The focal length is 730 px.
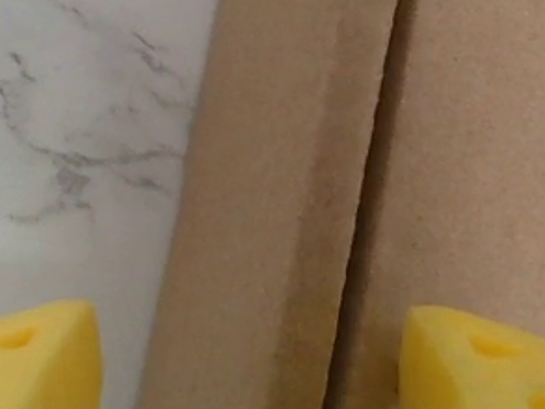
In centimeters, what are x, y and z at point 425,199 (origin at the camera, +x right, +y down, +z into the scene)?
(2.2, -0.1, 10.8)

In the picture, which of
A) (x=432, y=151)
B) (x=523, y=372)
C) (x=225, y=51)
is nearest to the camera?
(x=523, y=372)

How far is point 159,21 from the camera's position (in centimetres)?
13.2

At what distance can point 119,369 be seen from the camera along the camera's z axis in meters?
0.14

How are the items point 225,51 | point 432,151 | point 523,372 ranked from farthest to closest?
point 225,51, point 432,151, point 523,372

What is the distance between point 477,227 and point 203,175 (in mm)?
47

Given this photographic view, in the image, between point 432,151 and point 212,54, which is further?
point 212,54

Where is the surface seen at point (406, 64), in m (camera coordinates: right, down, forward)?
(0.020, -0.021, 0.105)

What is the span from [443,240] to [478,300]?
0.01 metres

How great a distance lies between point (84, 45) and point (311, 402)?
0.234 ft

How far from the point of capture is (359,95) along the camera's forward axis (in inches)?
3.99

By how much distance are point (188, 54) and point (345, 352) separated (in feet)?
0.21

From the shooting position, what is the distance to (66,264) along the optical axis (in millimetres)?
129

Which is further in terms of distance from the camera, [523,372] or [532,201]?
[532,201]

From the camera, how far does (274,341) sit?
0.10 m

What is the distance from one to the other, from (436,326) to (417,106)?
35mm

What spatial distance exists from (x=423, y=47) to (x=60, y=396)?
2.69 inches

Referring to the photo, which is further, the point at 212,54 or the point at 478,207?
the point at 212,54

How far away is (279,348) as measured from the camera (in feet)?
0.32

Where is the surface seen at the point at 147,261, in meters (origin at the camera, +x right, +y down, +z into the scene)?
(-0.023, 0.010, 0.136)

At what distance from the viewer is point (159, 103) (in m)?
0.13

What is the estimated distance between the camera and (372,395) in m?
0.10

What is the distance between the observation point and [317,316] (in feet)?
0.33
